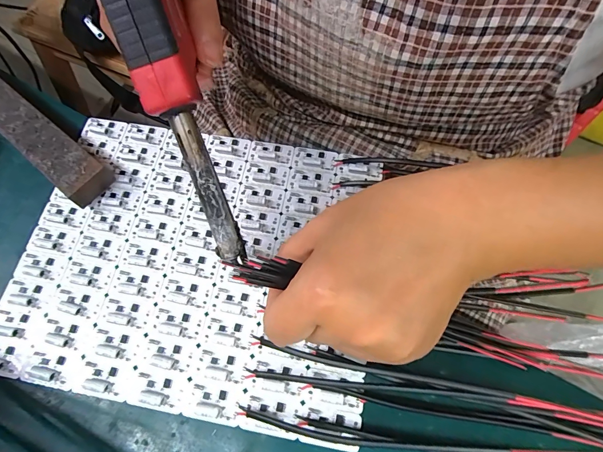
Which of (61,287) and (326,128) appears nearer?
(61,287)

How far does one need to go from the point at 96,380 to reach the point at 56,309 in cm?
5.8

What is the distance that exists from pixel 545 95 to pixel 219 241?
21.4 cm

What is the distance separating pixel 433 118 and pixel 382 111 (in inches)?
1.36

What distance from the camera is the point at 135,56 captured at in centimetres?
16.0

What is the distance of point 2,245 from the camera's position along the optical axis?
23.7 centimetres

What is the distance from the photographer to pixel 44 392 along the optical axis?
0.203 metres

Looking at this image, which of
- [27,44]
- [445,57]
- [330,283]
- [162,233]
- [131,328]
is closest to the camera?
[330,283]

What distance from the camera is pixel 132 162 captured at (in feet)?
0.871

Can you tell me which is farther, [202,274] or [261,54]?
[261,54]

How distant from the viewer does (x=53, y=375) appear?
204 millimetres

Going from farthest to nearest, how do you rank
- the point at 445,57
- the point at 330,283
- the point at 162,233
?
the point at 162,233
the point at 445,57
the point at 330,283

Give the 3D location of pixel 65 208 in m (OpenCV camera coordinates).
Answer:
(-0.177, -0.013, 0.249)

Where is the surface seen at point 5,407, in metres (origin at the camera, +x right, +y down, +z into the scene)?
(-0.182, 0.111, 0.202)

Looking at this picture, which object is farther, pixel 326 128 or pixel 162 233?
pixel 326 128

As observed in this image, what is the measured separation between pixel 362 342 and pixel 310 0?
7.42 inches

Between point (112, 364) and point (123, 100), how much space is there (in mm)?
569

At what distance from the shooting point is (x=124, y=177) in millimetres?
255

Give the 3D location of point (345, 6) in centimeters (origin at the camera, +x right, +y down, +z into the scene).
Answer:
(2.4, -12.1, 19.3)

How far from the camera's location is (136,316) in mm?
222

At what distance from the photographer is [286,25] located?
0.744 feet

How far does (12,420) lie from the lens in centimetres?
20.0

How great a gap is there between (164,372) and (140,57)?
17.8 cm
